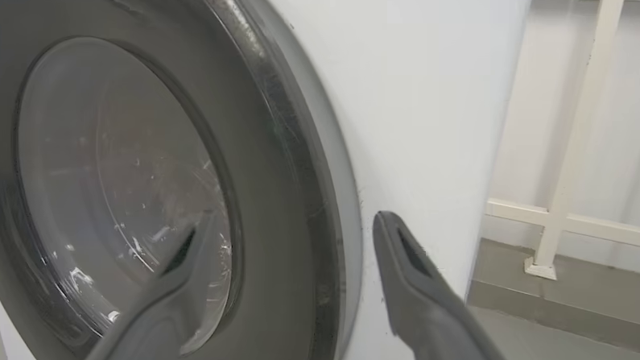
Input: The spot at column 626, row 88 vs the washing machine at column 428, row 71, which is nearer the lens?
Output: The washing machine at column 428, row 71 is nearer.
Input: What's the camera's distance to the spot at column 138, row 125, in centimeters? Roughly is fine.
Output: The depth is 37 cm.
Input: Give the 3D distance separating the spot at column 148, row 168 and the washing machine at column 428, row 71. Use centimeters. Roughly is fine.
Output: Looks like 29 cm.
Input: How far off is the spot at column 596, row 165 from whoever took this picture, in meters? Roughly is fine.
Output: I'd estimate 1.18 m.
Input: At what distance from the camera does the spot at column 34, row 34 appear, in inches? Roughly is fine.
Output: Depth: 13 in.
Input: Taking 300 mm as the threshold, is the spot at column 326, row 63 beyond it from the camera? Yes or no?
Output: No.
